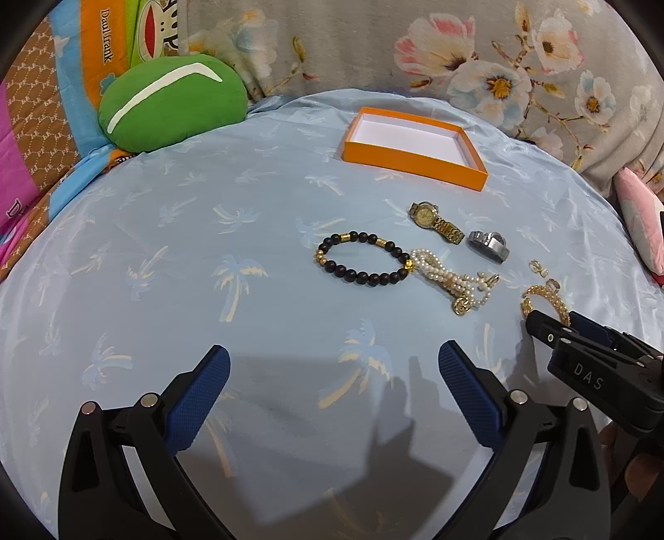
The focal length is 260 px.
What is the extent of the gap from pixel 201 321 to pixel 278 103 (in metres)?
0.585

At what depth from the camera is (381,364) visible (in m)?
0.135

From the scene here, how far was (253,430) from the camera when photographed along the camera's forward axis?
10.5cm

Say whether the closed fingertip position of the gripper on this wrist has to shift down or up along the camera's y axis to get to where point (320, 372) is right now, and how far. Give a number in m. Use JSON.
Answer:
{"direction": "down", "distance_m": 0.021}

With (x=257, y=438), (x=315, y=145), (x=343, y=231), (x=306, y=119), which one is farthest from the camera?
(x=306, y=119)

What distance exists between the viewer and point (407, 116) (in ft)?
1.392

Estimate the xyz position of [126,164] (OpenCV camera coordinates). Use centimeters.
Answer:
(-38.3, -19.6, 32.9)

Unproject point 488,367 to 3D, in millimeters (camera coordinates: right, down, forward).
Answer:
(100, 63, 132)

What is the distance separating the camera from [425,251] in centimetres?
19.2

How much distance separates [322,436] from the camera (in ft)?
0.347

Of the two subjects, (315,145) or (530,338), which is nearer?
(530,338)

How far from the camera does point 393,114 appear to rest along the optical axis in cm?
42.8

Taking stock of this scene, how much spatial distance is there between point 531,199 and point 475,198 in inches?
5.99

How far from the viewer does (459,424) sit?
109 mm

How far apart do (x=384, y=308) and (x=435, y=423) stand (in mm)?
80

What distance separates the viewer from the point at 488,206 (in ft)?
0.914

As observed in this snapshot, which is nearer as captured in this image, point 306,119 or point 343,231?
point 343,231

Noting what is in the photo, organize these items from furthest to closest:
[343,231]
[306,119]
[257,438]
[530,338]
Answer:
[306,119] → [343,231] → [530,338] → [257,438]

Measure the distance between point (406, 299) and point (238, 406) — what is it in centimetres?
12.5

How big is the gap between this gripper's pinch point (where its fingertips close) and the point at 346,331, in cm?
2.1

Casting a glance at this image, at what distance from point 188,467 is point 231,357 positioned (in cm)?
7.0

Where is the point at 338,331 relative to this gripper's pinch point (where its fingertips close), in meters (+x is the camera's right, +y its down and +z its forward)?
(0.004, 0.002, 0.019)

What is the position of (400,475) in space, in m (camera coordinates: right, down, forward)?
(0.034, 0.100, 0.091)

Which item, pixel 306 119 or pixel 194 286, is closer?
pixel 194 286

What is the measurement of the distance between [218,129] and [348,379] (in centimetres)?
48.2

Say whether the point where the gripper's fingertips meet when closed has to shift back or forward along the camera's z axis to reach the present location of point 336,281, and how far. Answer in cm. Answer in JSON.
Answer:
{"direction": "forward", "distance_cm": 4.6}

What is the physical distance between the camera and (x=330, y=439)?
10.5cm
